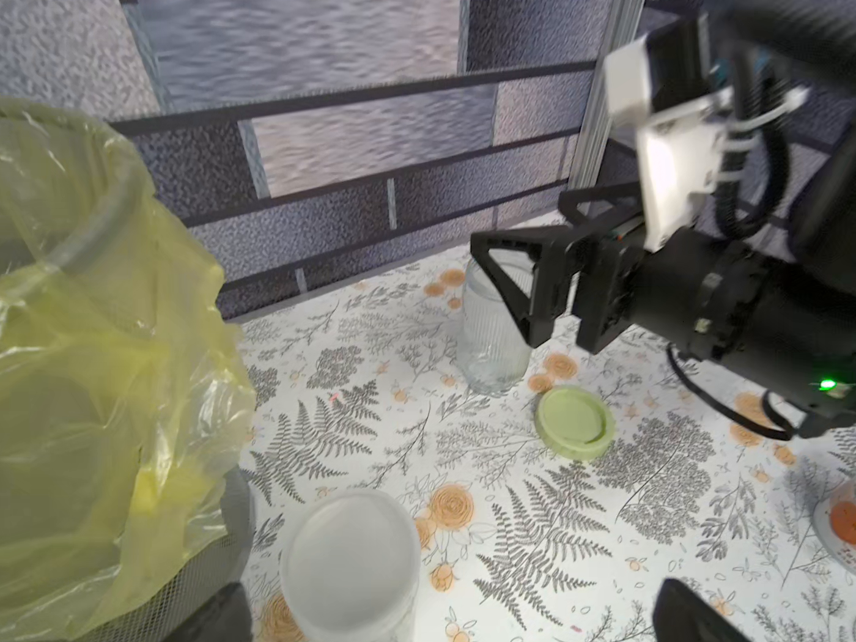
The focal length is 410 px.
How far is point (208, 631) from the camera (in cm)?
7.9
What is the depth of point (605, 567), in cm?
34.3
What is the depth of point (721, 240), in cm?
21.6
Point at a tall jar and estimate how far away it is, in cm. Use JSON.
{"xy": [491, 347], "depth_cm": 39.8}
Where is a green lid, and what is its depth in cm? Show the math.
Pixel: (573, 416)
Opposite edges: (537, 409), (612, 437)
Span in the image = √((612 - 537)² + (437 - 409)²) = 80 px
Actual span ≈ 7.8 cm
Depth = focal length · actual span / span in the image = 410 · 7.8 / 80 = 40.0 cm
